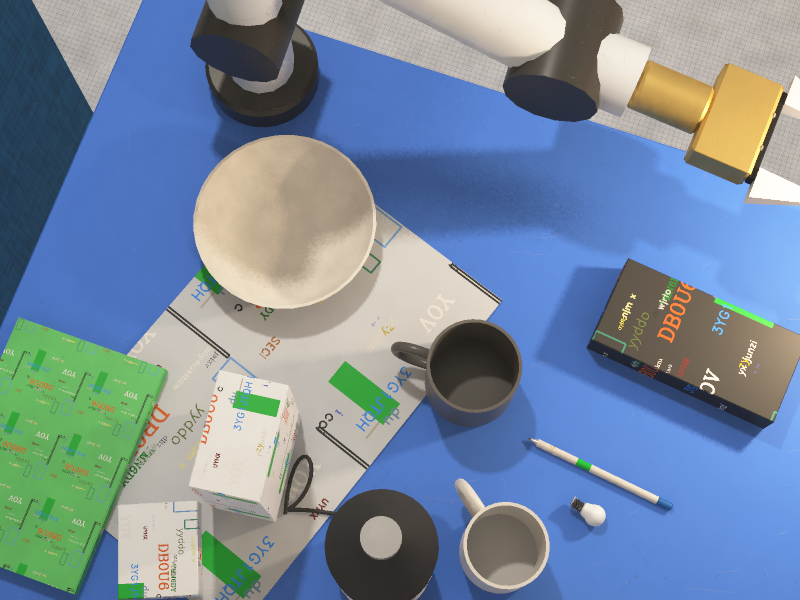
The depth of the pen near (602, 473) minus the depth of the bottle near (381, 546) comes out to 0.32 m.
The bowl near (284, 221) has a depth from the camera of 1.34 m.
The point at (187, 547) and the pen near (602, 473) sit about 0.39 m from each other.
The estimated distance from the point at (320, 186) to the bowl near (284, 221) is 0.05 m.
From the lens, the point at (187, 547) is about 1.23 m away.
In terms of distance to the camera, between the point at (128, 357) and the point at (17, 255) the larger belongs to the point at (17, 255).
